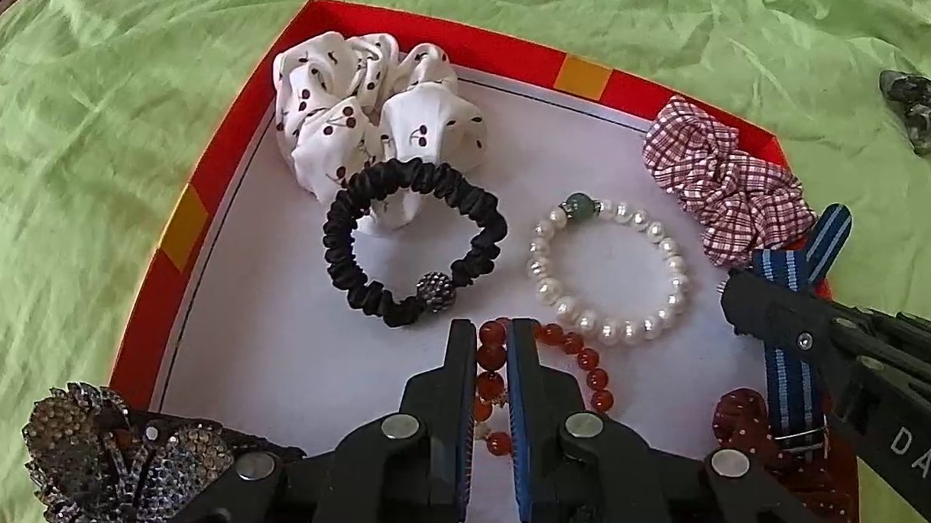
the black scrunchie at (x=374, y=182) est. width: 5.3 centimeters
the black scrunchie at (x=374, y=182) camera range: 14.6 centimeters
